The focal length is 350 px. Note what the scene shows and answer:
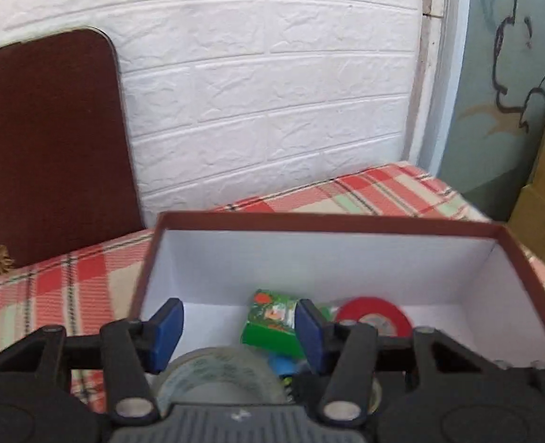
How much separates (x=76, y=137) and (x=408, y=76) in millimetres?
492

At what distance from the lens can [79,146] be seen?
0.972ft

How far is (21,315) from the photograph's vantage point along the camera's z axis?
0.852ft

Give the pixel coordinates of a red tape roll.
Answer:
(374, 319)

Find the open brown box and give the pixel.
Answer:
(322, 221)

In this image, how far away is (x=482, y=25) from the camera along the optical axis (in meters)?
0.517

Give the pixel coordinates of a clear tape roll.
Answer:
(220, 373)

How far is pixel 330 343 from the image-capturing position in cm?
9.8

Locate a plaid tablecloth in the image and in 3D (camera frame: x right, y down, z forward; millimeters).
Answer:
[10, 298], at (-255, 76, 272)

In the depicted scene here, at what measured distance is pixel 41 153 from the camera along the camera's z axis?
10.92 inches

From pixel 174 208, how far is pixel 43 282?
181 millimetres

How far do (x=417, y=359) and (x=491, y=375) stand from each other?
0.020m

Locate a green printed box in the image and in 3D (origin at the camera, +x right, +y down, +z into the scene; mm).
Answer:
(268,327), at (-2, 71, 231)

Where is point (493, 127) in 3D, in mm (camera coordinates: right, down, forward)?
(554, -231, 730)

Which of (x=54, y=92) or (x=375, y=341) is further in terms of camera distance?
(x=54, y=92)

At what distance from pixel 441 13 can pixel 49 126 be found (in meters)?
0.573

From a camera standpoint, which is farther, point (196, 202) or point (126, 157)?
point (196, 202)

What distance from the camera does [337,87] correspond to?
1.486 ft

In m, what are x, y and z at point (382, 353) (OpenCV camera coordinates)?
(0.032, 0.037, 0.091)

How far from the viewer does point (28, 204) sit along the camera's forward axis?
29.2cm

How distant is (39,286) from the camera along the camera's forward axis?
288mm
